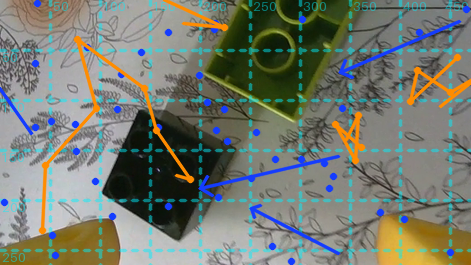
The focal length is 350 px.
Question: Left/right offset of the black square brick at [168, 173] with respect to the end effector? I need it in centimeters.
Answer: left by 2.5cm

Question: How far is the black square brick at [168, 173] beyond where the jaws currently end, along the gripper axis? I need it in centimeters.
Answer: 2.0cm

